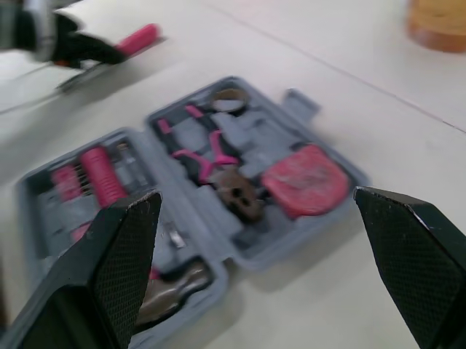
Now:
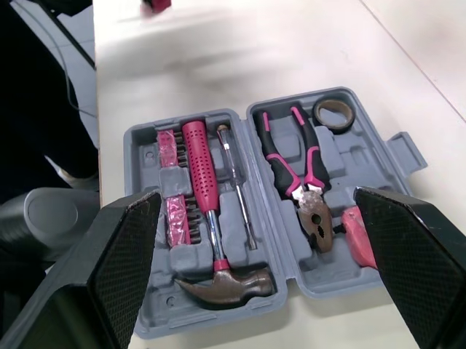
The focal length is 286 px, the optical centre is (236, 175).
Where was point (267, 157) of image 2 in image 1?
[173, 155]
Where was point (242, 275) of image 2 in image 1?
[175, 277]
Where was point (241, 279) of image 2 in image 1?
[174, 282]
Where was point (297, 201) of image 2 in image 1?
[213, 183]
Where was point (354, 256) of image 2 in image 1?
[286, 212]
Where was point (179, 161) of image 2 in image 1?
[83, 191]
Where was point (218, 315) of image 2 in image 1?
[155, 331]
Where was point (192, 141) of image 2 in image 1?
[93, 167]
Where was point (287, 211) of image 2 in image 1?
[207, 195]
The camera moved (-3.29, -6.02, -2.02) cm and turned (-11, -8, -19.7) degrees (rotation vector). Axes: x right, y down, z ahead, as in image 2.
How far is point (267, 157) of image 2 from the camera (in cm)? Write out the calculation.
In image 1: (173, 155)
Lens distortion: small
Without the rotation = (173, 155) rotated by (11, 8, 19.7) degrees = (232, 86)
Parallax in y = 86 - 157 = -71 px
Pixels from centre = 86 - 175 = -89 px
Depth = (focal length * move down - pixels from centre * move ahead) / parallax = (286 * (-6.02) - (-89) * (-2.02)) / (-71) = (-1721.72 - 179.78) / (-71) = -1901.5 / (-71) = 26.8 cm
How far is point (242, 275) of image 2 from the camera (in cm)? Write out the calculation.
In image 1: (175, 277)
Lens distortion: small
Without the rotation = (175, 277) rotated by (11, 8, 19.7) degrees = (197, 200)
Parallax in y = 200 - 275 = -75 px
Pixels from centre = 200 - 175 = 25 px
Depth = (focal length * move down - pixels from centre * move ahead) / parallax = (286 * (-6.02) - 25 * (-2.02)) / (-75) = (-1721.72 - (-50.5)) / (-75) = -1671.22 / (-75) = 22.3 cm
